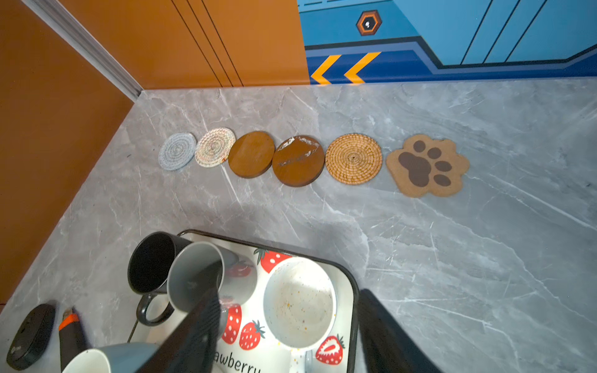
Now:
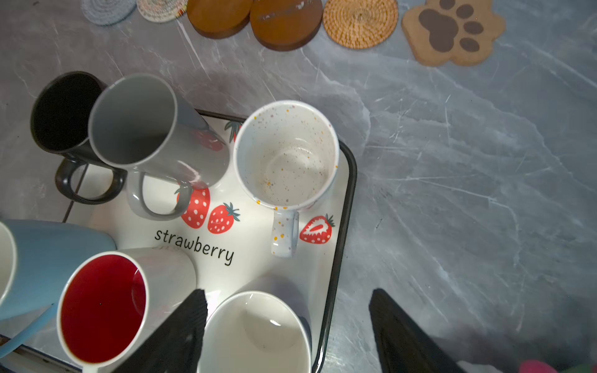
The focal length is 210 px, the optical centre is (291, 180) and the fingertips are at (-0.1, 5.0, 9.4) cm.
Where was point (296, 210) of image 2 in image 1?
[306, 351]
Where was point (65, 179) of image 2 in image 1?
[143, 309]
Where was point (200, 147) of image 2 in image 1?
[232, 279]
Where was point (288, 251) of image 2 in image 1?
out of view
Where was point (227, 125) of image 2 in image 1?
[255, 251]
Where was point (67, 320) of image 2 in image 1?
out of view
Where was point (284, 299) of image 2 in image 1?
out of view
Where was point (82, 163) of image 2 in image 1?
[155, 297]
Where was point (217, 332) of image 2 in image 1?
out of view
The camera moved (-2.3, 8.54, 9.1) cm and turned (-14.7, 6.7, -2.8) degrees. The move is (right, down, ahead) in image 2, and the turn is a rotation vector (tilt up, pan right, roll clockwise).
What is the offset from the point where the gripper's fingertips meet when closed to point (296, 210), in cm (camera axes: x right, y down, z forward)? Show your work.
In image 1: (306, 351)
Lens distortion: small, but non-square pixels can throw off triangulation
Depth: about 17.9 cm
Right of the camera: about 0.4 cm
Down from the camera: about 2.4 cm
Offset = (right, down, depth) - fingertips = (0.4, 2.4, 17.9) - (-0.1, 5.0, 9.4) = (0.5, -2.6, 8.5) cm
Between the fingers? no
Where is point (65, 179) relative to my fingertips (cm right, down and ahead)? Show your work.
In image 1: (143, 309)
Lens distortion: small, but non-square pixels can throw off triangulation
Depth: about 21.4 cm
Right of the camera = (x - centre x) * depth / focal length = (65 - 291) * 21.4 / 210 = -23.0 cm
Down from the camera = (y - centre y) * depth / focal length = (179 - 180) * 21.4 / 210 = -0.1 cm
Offset = (right, down, depth) - fingertips = (-23.0, -0.1, 21.4) - (-0.1, 5.0, 9.4) = (-22.9, -5.1, 12.0) cm
Between the fingers? no
